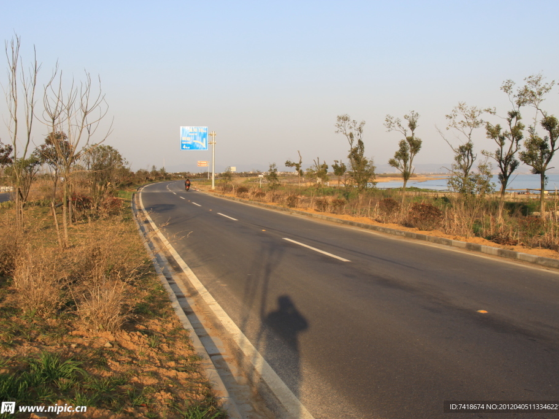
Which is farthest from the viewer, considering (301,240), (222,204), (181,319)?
(222,204)

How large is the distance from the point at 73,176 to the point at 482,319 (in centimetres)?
1225

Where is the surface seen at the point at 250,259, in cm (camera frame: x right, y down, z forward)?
(-66, 111, 923)

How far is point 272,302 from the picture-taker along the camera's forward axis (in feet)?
20.0

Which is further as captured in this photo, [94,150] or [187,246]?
[94,150]

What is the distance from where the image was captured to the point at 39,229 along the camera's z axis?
1127 cm

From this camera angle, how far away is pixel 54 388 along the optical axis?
10.2 feet

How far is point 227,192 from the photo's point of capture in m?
38.7

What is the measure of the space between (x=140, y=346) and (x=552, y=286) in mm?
6582

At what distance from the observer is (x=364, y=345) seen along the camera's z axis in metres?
4.50

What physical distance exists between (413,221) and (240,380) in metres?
11.6

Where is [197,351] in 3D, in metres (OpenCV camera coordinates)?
(-0.85, 1.48, 4.28)

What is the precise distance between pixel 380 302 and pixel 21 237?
572 centimetres

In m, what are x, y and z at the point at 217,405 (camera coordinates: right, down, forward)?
(-0.49, 1.56, 3.26)

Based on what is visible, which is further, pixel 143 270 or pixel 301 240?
pixel 301 240

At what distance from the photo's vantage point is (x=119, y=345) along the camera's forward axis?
4.12 metres

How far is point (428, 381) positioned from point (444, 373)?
0.80 feet

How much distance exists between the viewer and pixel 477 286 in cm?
690

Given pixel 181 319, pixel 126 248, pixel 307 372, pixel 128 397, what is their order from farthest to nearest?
pixel 126 248, pixel 181 319, pixel 307 372, pixel 128 397

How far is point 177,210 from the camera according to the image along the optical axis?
2146 centimetres

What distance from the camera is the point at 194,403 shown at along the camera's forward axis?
322 cm

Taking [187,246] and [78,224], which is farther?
[78,224]

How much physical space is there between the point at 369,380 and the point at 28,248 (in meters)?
4.74
